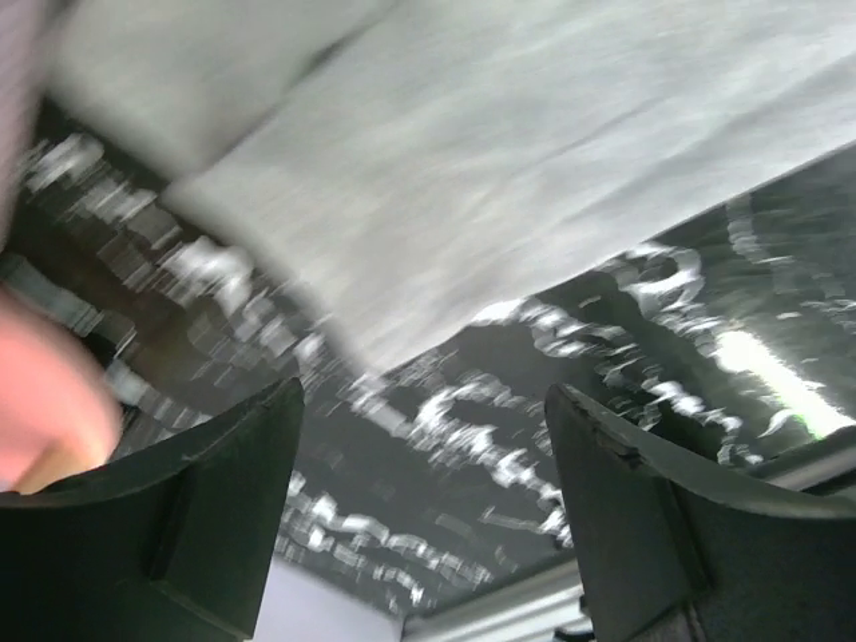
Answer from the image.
Sideways adjustment for the grey cloth @ (483, 147)? No need to be exact. Write numbers in words.
=> Right twenty-two millimetres
How far forward, along the gripper's axis, is the grey cloth @ (483, 147) from the tips of the jaws? No need to be exact. Write numbers in words.
=> One hundred one millimetres
